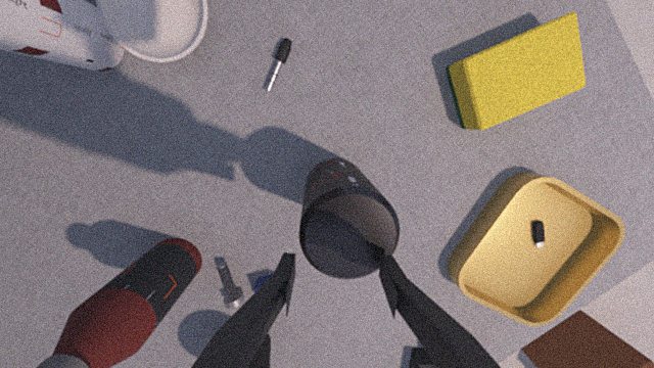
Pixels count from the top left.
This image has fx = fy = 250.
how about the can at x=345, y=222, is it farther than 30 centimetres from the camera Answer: No.
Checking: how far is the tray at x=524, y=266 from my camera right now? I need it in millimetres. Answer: 309 millimetres.
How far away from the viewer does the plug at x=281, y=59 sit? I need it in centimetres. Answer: 23.0 centimetres.
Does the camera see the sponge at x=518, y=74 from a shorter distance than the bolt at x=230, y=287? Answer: Yes.
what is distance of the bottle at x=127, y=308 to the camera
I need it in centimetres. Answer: 18.5 centimetres.
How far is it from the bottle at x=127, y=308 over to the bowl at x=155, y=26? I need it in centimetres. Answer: 23.9 centimetres.
